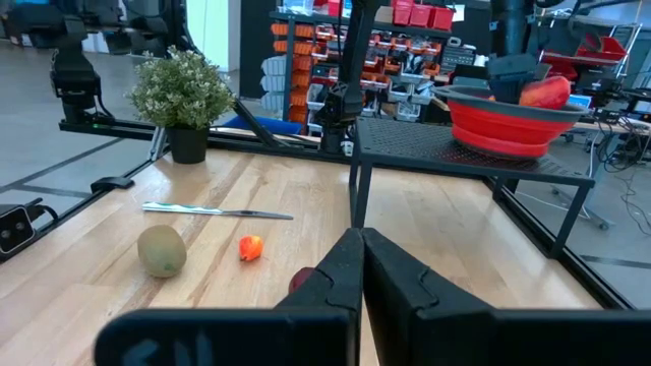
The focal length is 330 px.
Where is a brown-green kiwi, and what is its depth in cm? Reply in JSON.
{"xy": [161, 245], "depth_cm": 36.3}
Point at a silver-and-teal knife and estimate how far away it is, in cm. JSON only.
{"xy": [150, 206], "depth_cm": 50.0}
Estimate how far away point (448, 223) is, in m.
0.571
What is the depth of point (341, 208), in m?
0.574
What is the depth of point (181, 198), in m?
0.544
